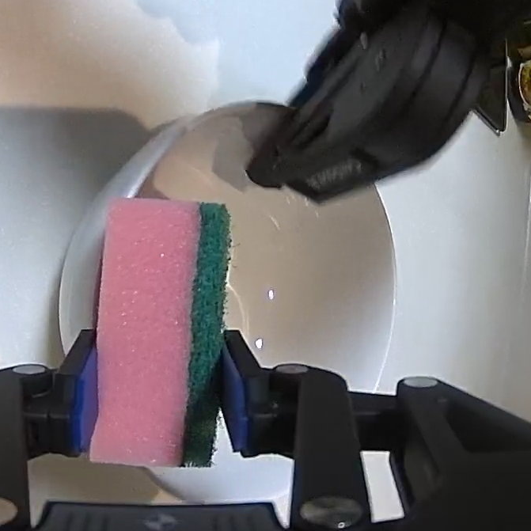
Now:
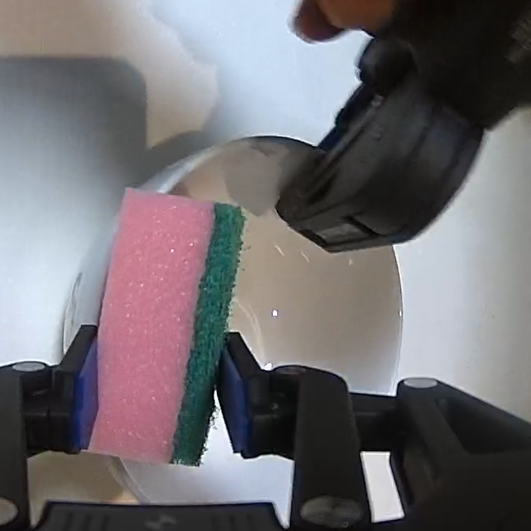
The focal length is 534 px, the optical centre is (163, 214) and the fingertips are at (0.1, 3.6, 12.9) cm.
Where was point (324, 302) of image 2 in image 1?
[319, 276]
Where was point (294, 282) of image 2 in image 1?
[287, 257]
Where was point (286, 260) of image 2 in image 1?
[278, 230]
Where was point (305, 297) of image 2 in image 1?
[299, 273]
